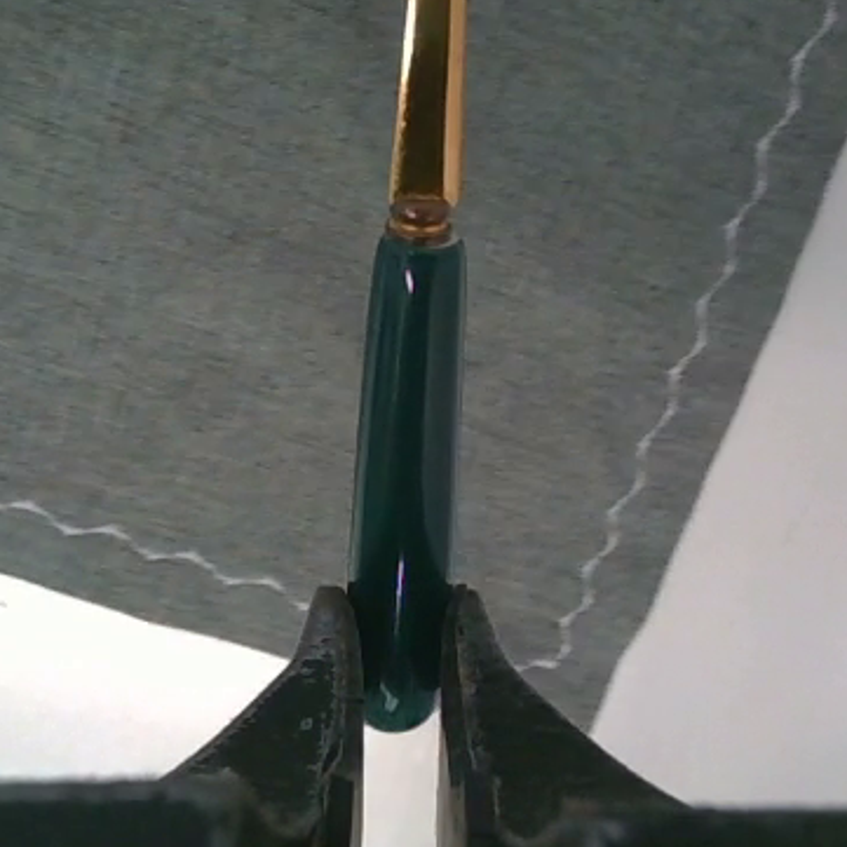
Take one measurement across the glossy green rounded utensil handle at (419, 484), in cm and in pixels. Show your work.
Actual span: about 1.3 cm
Edge pixels: (357, 481), (453, 487)
Apparent span = sqrt((453 - 357)^2 + (487 - 481)^2) = 96 px
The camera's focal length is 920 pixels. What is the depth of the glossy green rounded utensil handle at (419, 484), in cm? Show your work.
Depth = focal length * actual span / apparent span = 920 * 1.3 / 96 = 12.5 cm
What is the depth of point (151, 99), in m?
0.225
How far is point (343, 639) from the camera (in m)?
0.116
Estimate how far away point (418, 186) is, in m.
0.106
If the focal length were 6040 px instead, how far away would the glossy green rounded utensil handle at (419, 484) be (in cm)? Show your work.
Depth = focal length * actual span / apparent span = 6040 * 1.3 / 96 = 81.8 cm
